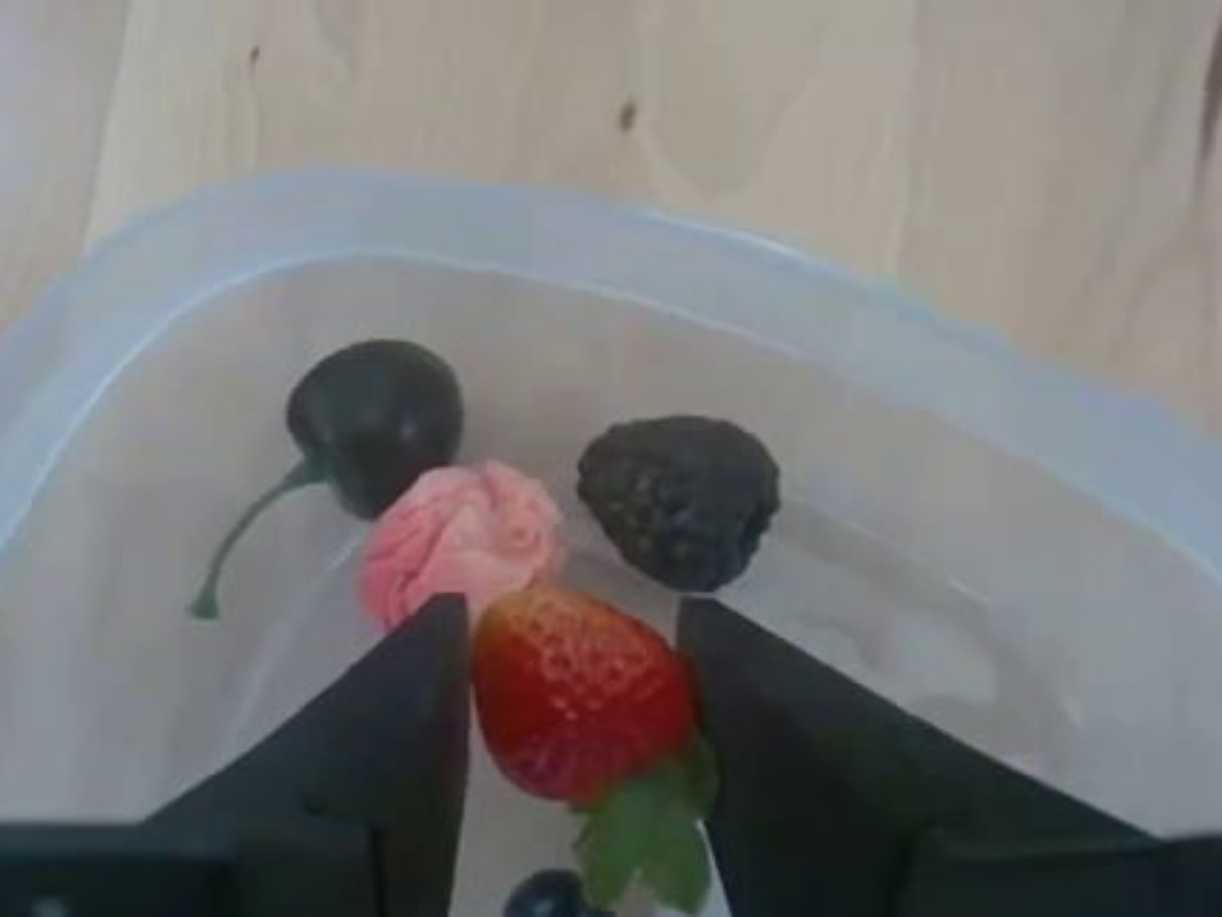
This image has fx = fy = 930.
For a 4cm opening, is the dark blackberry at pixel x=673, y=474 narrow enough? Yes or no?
Yes

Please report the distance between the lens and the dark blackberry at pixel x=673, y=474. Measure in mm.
About 118mm

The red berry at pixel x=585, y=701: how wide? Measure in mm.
About 22mm

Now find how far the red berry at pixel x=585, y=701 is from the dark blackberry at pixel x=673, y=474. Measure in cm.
About 3.6cm

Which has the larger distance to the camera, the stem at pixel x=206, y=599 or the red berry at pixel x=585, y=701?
The stem

